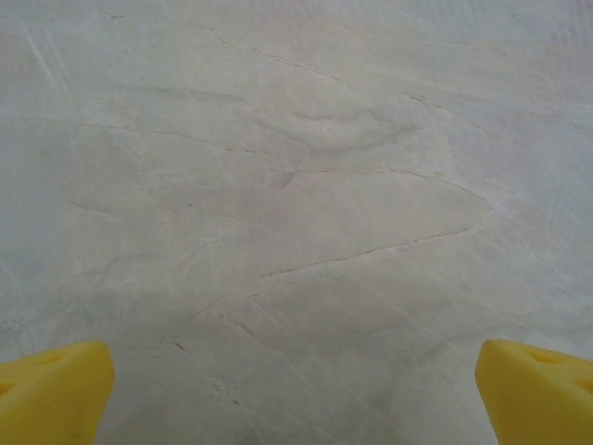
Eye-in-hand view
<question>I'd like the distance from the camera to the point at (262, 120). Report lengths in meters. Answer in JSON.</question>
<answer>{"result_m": 0.199}</answer>
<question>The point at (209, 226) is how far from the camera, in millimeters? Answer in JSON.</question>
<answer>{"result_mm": 159}</answer>
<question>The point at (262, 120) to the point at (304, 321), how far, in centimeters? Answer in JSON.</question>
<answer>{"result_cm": 11.3}</answer>
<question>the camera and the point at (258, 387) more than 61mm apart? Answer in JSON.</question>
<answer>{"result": true}</answer>
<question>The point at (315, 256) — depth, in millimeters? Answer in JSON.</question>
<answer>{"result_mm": 156}</answer>
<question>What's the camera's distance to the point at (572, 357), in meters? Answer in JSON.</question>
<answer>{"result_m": 0.078}</answer>
